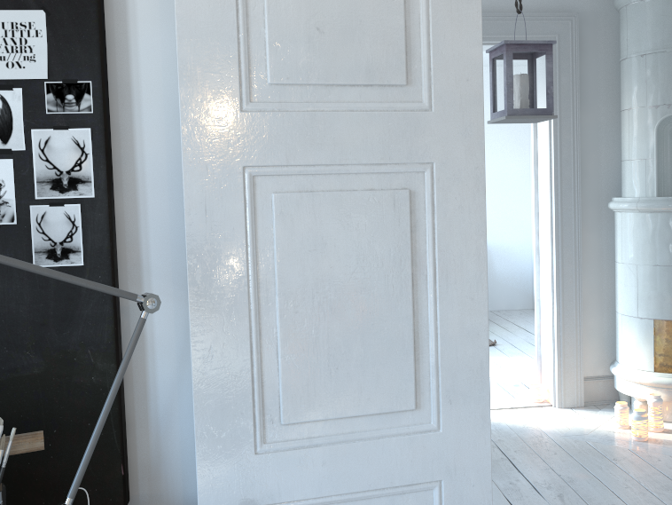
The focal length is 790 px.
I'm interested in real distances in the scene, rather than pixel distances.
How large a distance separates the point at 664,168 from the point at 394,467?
348 centimetres

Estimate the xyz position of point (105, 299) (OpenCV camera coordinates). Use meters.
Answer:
(-0.50, 0.10, 1.73)

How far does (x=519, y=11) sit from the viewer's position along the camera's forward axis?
10.7ft

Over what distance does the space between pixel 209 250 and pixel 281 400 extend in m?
0.35

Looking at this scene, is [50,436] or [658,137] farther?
[658,137]

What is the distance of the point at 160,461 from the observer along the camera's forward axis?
5.97 feet

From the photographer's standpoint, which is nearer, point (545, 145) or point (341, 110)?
point (341, 110)

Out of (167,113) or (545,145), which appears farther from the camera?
(545,145)

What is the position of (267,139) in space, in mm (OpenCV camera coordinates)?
(-142, -234, 1637)

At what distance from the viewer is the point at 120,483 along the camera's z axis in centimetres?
176

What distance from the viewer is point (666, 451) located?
412 cm

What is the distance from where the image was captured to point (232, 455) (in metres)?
1.66

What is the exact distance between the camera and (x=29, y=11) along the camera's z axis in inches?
65.8

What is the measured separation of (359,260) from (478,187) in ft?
1.05

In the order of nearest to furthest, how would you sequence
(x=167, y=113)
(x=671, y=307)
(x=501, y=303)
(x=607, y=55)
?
(x=167, y=113), (x=671, y=307), (x=607, y=55), (x=501, y=303)

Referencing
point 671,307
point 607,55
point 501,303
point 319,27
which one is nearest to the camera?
point 319,27

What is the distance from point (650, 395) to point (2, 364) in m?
3.76

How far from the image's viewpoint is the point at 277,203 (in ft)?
5.42

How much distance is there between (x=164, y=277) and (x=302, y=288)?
1.10 feet

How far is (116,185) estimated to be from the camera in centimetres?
177

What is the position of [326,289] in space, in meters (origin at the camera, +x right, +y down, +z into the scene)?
(-0.02, 0.08, 1.69)

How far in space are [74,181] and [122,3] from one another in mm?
406

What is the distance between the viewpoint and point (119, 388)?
175 centimetres
